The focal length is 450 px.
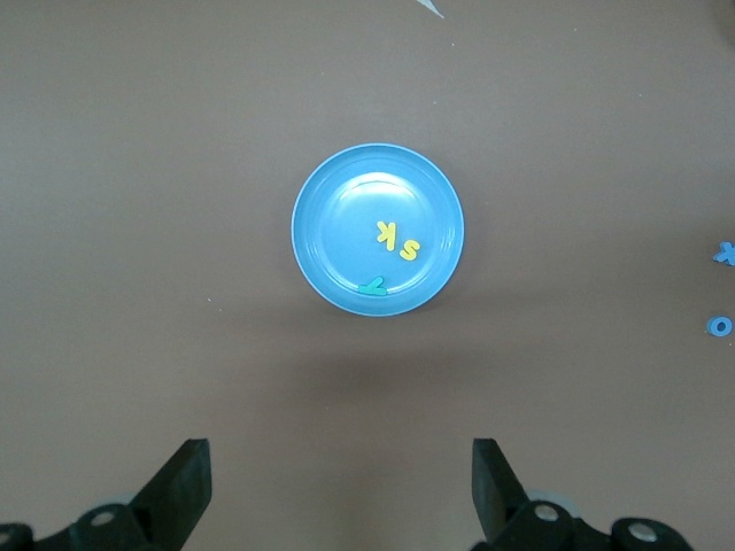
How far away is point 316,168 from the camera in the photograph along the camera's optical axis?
523mm

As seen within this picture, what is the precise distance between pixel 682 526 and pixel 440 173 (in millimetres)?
560

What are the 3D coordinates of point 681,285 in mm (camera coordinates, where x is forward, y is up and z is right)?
(531, -6, 374)

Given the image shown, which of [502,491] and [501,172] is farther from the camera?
[501,172]

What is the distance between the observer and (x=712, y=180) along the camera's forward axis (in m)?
0.511

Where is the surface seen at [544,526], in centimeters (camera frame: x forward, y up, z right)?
(9.9, -5.5, 3.9)

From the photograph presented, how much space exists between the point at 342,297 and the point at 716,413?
491 millimetres

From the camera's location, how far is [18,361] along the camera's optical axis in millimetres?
574

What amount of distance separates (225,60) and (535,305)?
18.30 inches

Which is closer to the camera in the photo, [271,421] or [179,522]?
[179,522]

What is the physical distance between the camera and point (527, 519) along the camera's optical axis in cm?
10.2

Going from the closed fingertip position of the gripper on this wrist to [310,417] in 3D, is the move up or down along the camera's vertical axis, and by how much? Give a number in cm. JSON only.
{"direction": "down", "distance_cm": 11.4}

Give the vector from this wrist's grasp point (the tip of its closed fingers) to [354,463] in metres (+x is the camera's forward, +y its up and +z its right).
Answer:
(0.417, -0.177, -0.012)

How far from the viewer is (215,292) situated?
55.0cm

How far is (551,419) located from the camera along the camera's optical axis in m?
0.563

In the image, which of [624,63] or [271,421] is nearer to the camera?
[624,63]

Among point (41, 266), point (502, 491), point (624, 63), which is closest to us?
point (502, 491)

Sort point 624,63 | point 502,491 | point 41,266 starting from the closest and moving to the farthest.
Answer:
point 502,491, point 624,63, point 41,266

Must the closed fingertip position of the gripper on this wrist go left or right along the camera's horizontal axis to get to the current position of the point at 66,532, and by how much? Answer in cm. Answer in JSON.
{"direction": "left", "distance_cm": 6.2}

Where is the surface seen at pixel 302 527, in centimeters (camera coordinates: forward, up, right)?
(60.0, -33.5, -9.3)

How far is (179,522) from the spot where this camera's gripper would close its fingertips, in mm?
59

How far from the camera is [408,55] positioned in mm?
499

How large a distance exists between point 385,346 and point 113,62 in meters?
0.462

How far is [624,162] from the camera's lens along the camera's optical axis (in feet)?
1.674

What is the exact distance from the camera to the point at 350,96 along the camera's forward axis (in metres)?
0.508

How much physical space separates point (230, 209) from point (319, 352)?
0.207 meters

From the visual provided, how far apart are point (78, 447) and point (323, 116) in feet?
1.767
